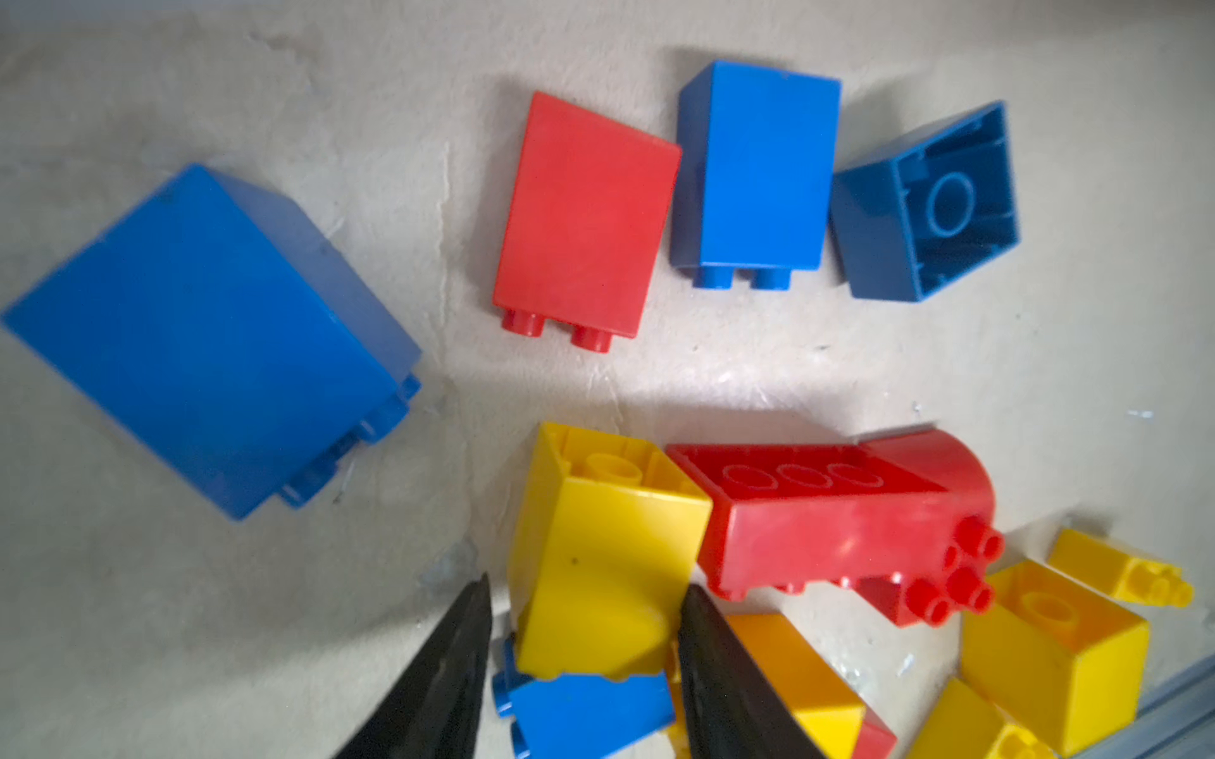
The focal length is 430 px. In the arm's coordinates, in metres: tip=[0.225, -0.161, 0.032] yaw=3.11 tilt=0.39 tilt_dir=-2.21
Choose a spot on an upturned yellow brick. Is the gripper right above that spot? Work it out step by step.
Upturned yellow brick: pixel (605, 539)
Spot straight below the gripper: (583, 613)
Offset right in the picture ≈ 0.002 m
Offset up in the picture ≈ 0.020 m
Picture right, in the arm's axes = (cos(yaw), sin(yaw)) = (cos(3.11), sin(3.11)) = (-1.000, 0.032)
Picture up, in the arm's axes = (-sin(yaw), cos(yaw)) = (-0.032, -1.000)
Move = offset right * picture right + offset up * picture up = 0.002 * (-1.000, 0.032) + 0.020 * (-0.032, -1.000) = (-0.003, -0.020) m
Target = tip + move = (0.225, -0.161) + (-0.003, -0.020) = (0.222, -0.181) m
Length of the move = sqrt((-0.003)^2 + (-0.020)^2) = 0.02022 m
Lined up (within 0.02 m)? 0.02022 >= 0.02, so no
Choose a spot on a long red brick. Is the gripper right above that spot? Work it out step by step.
Long red brick: pixel (821, 520)
Spot straight below the gripper: (583, 613)
Offset right in the picture ≈ 0.052 m
Offset up in the picture ≈ 0.019 m
Picture right, in the arm's axes = (cos(yaw), sin(yaw)) = (cos(3.11), sin(3.11)) = (-1.000, 0.032)
Picture up, in the arm's axes = (-sin(yaw), cos(yaw)) = (-0.032, -1.000)
Move = offset right * picture right + offset up * picture up = 0.052 * (-1.000, 0.032) + 0.019 * (-0.032, -1.000) = (-0.053, -0.017) m
Target = tip + move = (0.225, -0.161) + (-0.053, -0.017) = (0.172, -0.178) m
Length of the move = sqrt((-0.053)^2 + (-0.017)^2) = 0.056 m
Lined up (within 0.02 m)? 0.056 >= 0.02, so no
